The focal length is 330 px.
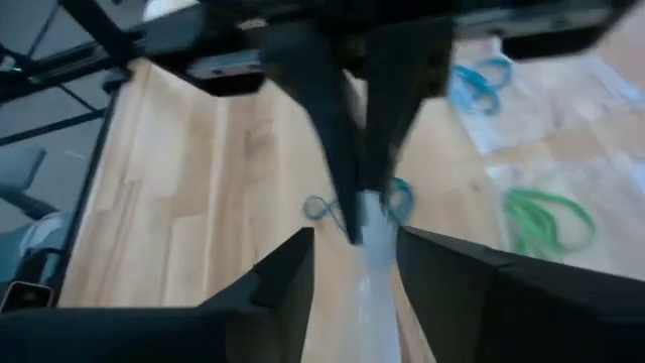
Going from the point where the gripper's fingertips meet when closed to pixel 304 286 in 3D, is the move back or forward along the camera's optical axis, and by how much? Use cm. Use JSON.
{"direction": "back", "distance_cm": 3.0}

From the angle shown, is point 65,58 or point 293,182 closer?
point 293,182

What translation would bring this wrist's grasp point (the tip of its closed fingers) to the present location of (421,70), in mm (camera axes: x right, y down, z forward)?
(24, -58, 5)

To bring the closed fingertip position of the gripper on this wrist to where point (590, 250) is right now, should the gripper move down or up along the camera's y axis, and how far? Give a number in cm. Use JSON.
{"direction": "down", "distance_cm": 3.4}

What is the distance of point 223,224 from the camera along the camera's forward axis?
0.354 m

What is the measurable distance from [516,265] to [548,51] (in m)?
0.115

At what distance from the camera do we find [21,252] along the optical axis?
413 mm

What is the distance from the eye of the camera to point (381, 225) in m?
0.122

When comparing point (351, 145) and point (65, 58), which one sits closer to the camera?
point (351, 145)

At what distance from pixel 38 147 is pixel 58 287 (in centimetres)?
28.5

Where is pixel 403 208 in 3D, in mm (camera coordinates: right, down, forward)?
(75, 23, 309)

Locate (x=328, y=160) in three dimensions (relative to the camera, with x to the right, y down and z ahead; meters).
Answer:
(0.001, -0.009, 0.125)

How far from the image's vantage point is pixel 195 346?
35 millimetres

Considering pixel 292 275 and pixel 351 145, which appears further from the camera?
pixel 351 145

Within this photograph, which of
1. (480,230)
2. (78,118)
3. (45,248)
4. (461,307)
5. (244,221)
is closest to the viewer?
(461,307)

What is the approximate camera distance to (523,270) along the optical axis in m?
0.060

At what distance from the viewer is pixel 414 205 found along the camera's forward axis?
1.010 feet

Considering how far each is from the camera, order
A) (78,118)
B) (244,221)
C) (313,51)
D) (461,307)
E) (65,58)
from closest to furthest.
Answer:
(461,307) → (313,51) → (244,221) → (78,118) → (65,58)

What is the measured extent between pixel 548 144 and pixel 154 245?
0.419 meters

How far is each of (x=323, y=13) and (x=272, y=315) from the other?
0.360 feet

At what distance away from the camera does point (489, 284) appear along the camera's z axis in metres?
0.063

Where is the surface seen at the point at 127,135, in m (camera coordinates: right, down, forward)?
(-0.287, -0.070, 0.473)

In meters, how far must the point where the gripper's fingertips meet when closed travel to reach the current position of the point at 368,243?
0.015

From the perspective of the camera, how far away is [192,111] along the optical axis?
46.1 cm

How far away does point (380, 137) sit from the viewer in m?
0.117

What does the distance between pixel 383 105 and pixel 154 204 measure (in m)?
0.363

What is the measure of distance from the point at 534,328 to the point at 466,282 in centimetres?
2.0
